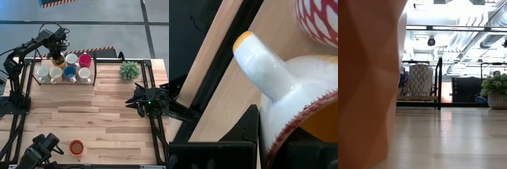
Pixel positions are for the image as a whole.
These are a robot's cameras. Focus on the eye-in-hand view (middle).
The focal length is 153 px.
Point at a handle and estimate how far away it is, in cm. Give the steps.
Location: (261, 65)
Opposite edges: (249, 79), (274, 54)
Span in the image = sqrt((274 - 249)**2 + (79 - 54)**2) = 35 px
Physical span ~ 1.6 cm
Distance from the camera = focal length * physical span / span in the image = 153 * 1.6 / 35 = 7.0 cm
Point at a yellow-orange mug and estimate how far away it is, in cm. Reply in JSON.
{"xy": [332, 98], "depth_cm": 5.7}
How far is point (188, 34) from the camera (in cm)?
95.8
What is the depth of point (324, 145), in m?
0.04
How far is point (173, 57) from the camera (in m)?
1.02
